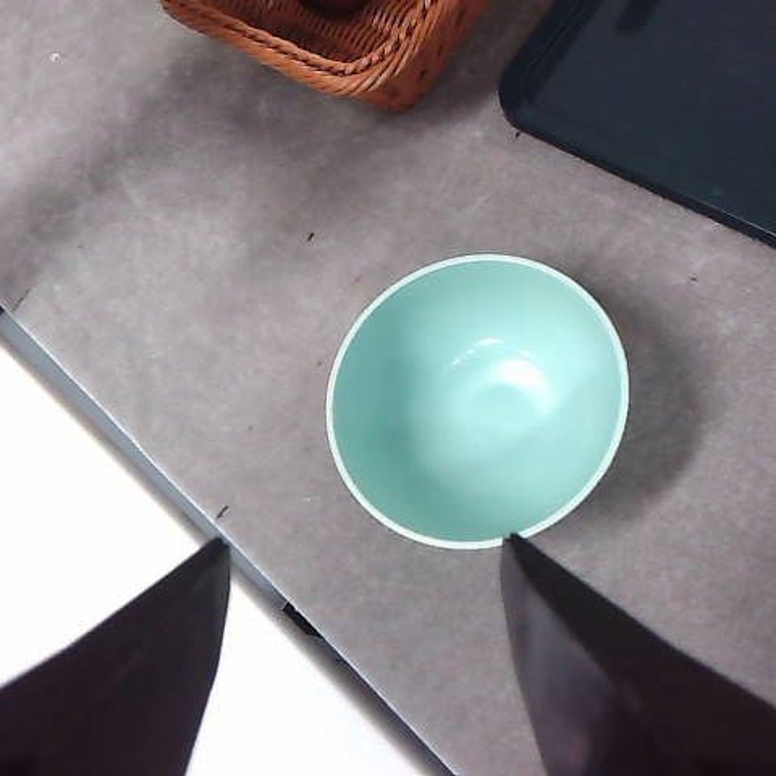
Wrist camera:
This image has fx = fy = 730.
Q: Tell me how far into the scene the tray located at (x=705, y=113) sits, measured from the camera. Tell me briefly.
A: Estimated at 336 millimetres.
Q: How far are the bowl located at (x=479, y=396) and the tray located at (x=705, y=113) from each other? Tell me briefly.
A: Looks like 166 millimetres.
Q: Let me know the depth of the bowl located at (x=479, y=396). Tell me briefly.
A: The bowl located at (x=479, y=396) sits about 336 millimetres away.
